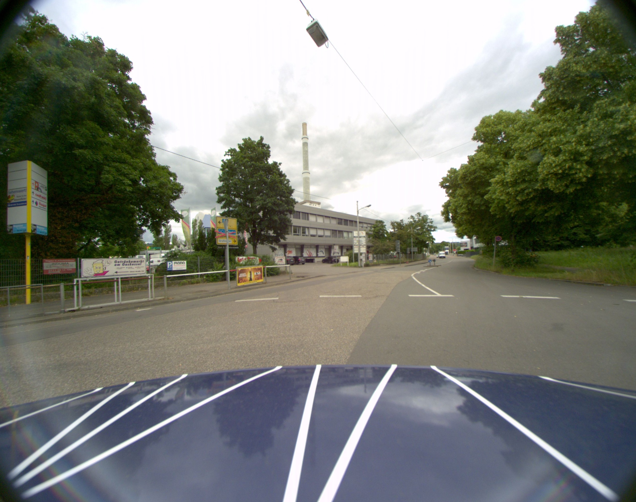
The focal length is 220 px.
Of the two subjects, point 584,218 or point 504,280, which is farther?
point 584,218

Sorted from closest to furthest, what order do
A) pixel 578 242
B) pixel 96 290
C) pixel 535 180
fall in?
pixel 96 290 < pixel 535 180 < pixel 578 242

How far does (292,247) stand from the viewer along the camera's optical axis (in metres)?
49.1

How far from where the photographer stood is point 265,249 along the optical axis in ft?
141

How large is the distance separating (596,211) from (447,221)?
12468 millimetres

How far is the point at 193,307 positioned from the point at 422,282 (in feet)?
39.2

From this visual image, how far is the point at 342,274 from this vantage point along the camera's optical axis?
21692mm

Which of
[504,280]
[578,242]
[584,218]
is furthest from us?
[578,242]

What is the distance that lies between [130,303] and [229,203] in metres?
10.1

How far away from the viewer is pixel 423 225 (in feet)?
219

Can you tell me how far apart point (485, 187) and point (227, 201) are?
71.7ft

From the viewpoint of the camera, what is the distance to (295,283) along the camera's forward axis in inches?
554

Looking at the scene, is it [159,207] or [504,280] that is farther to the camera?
[504,280]

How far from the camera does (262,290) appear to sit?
11544 mm

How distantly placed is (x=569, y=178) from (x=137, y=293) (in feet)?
64.9

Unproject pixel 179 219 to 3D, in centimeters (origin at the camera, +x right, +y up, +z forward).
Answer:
(-813, 195, 1299)

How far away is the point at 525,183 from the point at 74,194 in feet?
74.6

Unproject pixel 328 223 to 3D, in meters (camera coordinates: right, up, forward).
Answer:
(2.28, 7.16, 53.93)

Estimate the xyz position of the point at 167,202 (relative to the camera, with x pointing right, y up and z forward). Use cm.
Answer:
(-797, 268, 1175)

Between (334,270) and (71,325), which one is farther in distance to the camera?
(334,270)

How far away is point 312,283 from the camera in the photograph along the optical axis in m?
13.9

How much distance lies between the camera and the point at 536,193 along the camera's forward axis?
10788 mm

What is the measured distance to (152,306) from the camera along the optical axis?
8.08m
